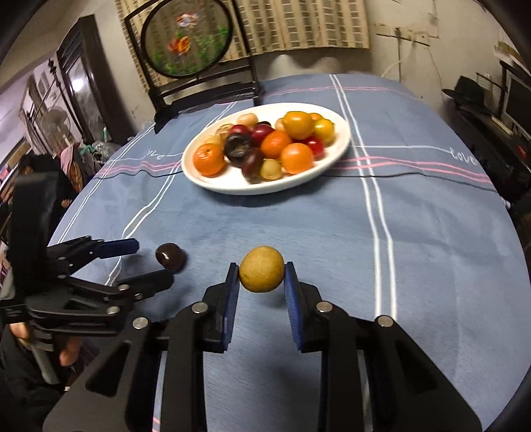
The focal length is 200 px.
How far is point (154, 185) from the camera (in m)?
0.33
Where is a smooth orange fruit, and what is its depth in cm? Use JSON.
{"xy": [277, 140], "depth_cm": 24.5}
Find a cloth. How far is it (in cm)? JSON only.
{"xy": [423, 246], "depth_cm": 14.5}
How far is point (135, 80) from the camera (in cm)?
107.2
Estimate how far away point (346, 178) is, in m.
0.23
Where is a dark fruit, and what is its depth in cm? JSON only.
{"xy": [251, 165], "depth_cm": 23.2}
